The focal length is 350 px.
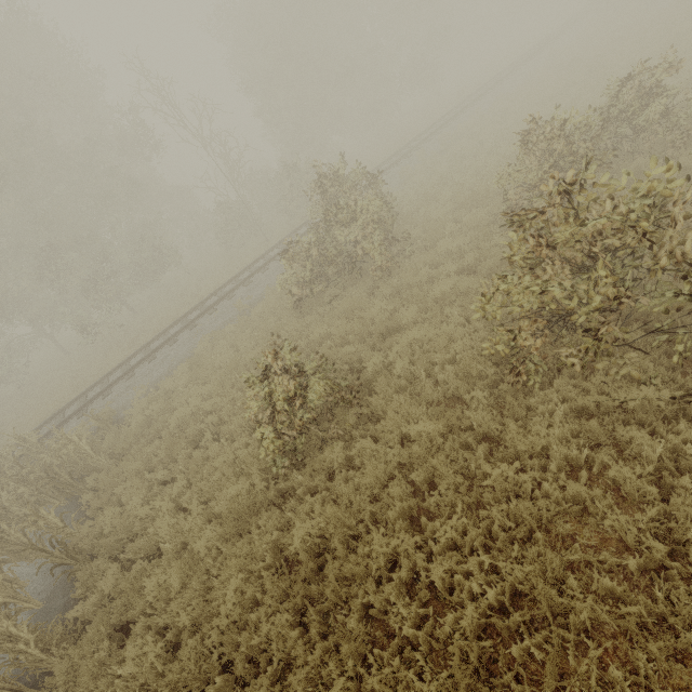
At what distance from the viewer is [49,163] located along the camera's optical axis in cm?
1827

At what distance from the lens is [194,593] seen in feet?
18.7

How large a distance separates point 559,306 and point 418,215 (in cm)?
988

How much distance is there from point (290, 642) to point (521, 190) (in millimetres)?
10587

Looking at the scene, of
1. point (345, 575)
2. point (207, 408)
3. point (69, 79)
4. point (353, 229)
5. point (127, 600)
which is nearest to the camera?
point (345, 575)

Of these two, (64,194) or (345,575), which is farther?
(64,194)

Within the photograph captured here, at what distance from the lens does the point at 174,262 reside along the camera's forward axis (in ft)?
71.8

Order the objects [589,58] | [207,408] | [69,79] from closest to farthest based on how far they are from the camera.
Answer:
[207,408] < [589,58] < [69,79]

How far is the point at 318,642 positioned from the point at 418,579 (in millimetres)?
1503

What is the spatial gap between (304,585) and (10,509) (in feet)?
30.2

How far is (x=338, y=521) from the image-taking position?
17.6 ft

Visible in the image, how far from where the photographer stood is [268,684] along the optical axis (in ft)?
14.4

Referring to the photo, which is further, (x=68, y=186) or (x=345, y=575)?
(x=68, y=186)

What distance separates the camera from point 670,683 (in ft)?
10.3

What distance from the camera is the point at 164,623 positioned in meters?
5.76

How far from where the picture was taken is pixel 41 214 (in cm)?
1758

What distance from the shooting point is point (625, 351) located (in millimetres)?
5371

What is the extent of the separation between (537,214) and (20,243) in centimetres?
2337

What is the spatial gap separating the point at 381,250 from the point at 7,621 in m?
12.2

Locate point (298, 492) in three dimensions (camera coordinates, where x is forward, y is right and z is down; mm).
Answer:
(6371, -866, 2698)

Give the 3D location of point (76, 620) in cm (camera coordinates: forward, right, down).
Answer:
(687, -535, 544)

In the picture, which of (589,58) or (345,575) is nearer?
(345,575)
